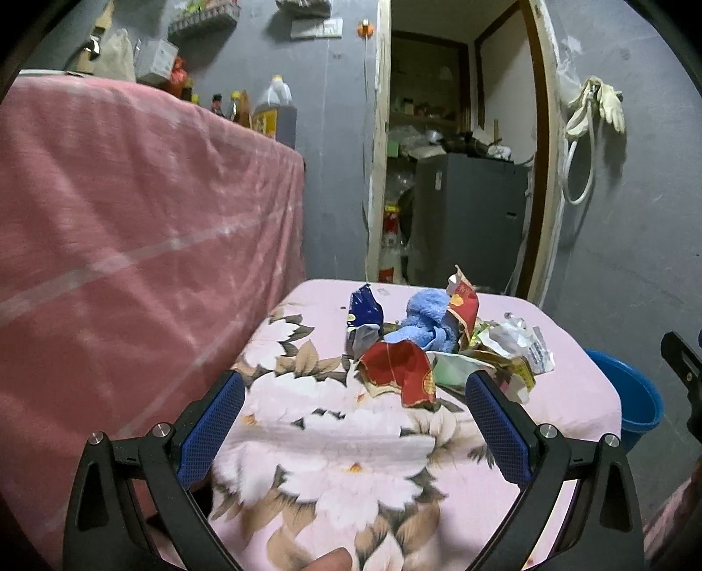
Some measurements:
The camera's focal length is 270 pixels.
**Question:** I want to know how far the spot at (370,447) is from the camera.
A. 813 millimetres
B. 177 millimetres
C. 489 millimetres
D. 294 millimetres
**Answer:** B. 177 millimetres

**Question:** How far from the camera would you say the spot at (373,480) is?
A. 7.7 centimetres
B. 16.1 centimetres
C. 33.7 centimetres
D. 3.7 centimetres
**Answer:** B. 16.1 centimetres

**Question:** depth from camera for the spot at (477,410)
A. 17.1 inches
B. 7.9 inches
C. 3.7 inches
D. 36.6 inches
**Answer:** C. 3.7 inches

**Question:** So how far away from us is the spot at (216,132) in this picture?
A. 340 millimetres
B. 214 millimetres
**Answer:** B. 214 millimetres

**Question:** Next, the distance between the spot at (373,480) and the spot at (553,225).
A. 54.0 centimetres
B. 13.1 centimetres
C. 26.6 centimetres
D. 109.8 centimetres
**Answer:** D. 109.8 centimetres

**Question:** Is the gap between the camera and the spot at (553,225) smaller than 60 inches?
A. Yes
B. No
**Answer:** A. Yes

